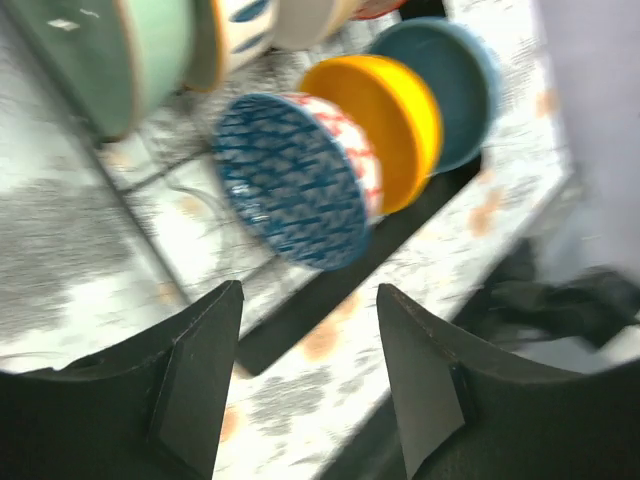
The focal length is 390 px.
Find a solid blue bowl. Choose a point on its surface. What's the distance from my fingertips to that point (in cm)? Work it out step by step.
Where the fingertips would meet: pixel (308, 291), depth ≈ 14.9 cm
Solid blue bowl: pixel (441, 50), depth ≈ 26.9 cm
Forward = object depth − fingertip depth = 26.9 − 14.9 = 12.0 cm
Right of the fingertips ≈ 9.1 cm
Down from the fingertips ≈ -15.2 cm
Straight-line distance = √(forward² + right² + down²) = √(12.0² + 9.1² + (-15.2)²) = 21.4 cm
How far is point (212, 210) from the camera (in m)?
0.28
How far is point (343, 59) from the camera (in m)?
0.23
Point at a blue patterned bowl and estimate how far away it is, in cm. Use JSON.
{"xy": [290, 180], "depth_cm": 26.5}
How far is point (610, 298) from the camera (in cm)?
39.2
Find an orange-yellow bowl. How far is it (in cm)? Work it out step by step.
Pixel: (374, 89)
Edges: (343, 57), (426, 182)
Size in pixels = √((426 − 343)² + (182 − 57)²) = 150 px
Real size ≈ 9.1 cm
Distance from the camera = focal length × real size / size in pixels = 390 × 9.1 / 150 = 23.7 cm
